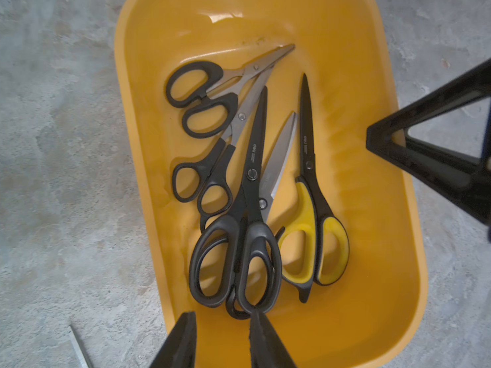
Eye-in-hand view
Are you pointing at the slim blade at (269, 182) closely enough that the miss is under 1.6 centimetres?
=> no
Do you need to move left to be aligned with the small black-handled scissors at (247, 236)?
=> no
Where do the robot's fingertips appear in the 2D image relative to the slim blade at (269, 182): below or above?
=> below
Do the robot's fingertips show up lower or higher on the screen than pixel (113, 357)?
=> higher
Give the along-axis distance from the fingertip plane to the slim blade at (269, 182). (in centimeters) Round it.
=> 11 centimetres
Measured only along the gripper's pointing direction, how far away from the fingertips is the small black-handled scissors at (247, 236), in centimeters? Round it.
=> 7 centimetres
